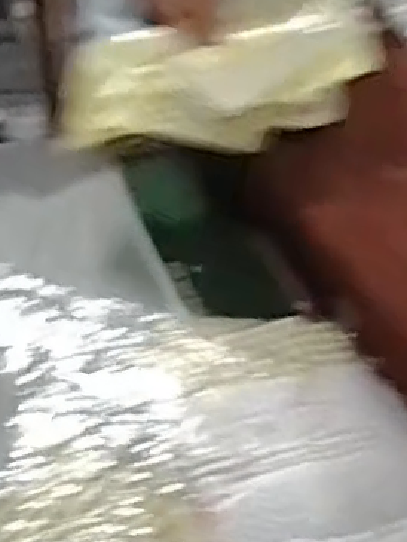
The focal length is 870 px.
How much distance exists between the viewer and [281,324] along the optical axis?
2.519ft

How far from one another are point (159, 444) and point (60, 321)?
182mm

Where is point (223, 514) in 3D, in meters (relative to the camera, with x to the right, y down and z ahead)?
(0.014, 0.170, 0.597)

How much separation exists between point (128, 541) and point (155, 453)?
7.5cm

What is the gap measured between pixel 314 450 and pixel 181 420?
104 millimetres

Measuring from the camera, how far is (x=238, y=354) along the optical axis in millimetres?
732

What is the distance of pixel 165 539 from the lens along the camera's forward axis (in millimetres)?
587

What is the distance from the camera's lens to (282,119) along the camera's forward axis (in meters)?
0.83

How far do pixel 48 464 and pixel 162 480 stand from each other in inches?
3.52

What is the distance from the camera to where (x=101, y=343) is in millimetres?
753

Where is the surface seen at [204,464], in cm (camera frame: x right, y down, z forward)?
(0.1, 14.2, 63.1)

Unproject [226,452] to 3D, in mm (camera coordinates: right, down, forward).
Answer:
(17, 135, 640)

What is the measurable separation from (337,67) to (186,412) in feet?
1.15

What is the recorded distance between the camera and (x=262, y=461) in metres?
0.63

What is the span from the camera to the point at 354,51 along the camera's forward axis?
82.9 cm

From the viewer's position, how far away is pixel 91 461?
641 millimetres

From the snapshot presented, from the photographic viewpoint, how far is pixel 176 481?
0.62 meters
